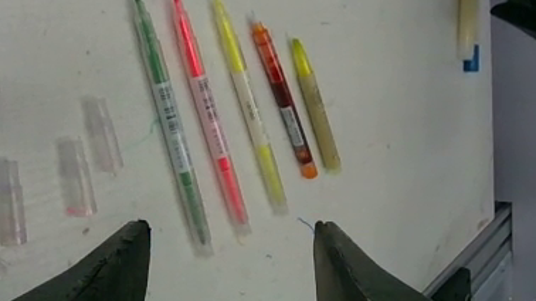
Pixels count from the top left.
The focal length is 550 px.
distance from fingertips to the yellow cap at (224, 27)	7.2 inches
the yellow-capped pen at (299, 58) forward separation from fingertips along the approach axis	7.9 inches
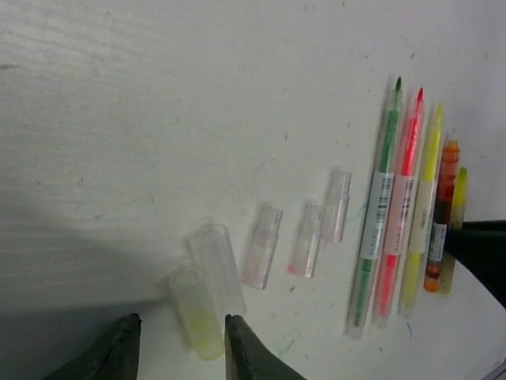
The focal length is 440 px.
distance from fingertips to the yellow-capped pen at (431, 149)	7.7 inches
